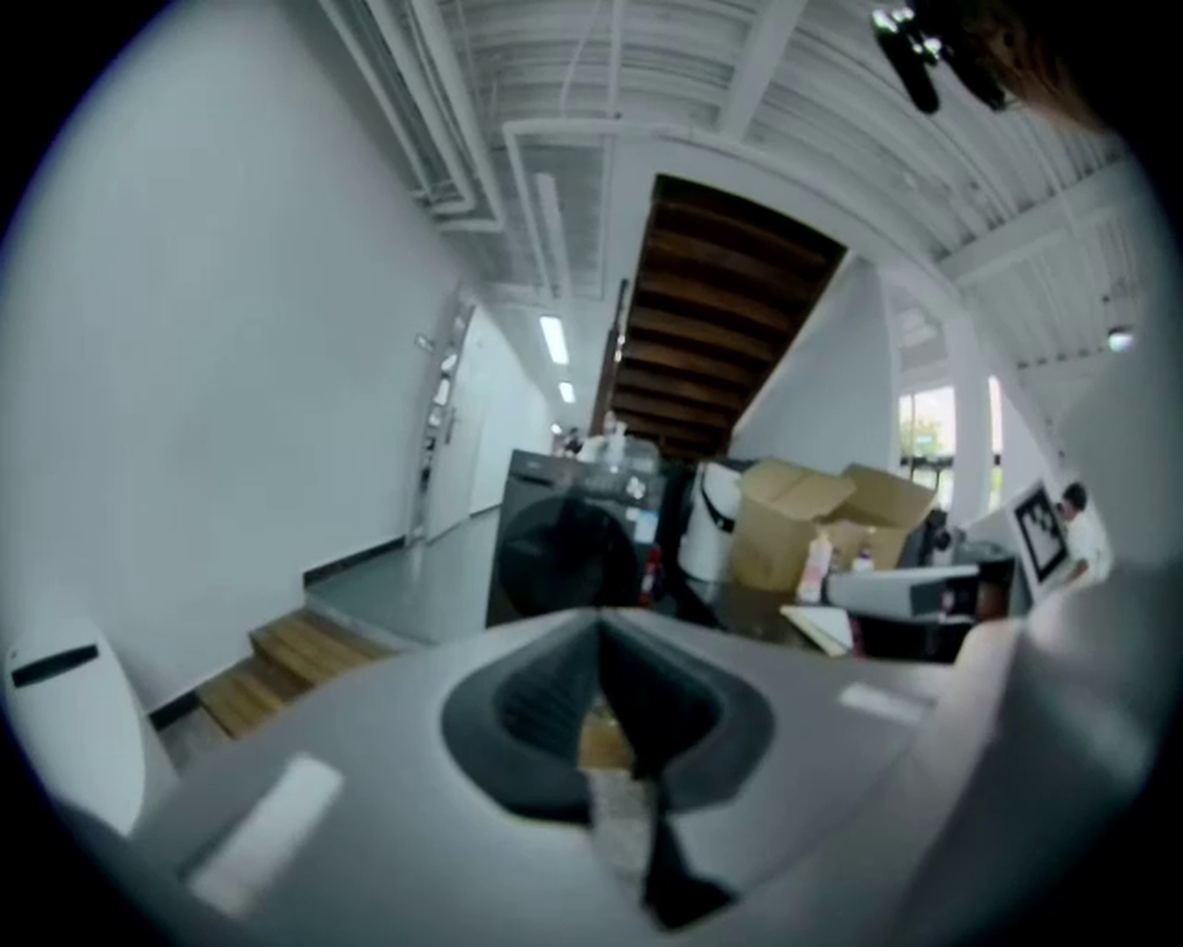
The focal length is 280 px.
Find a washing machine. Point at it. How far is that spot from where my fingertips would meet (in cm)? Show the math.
Where the fingertips would meet: pixel (612, 601), depth: about 11.0 cm
Washing machine: pixel (577, 531), depth: about 98.5 cm
Forward = object depth - fingertip depth = 98.5 - 11.0 = 87.5 cm
Right of the fingertips: about -6.4 cm
Down from the fingertips: about 15.6 cm
Straight-line distance = sqrt(forward^2 + right^2 + down^2) = sqrt(87.5^2 + (-6.4)^2 + 15.6^2) = 89.1 cm
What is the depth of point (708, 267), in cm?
147.0
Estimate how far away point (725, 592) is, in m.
0.715
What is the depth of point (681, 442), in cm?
284.4
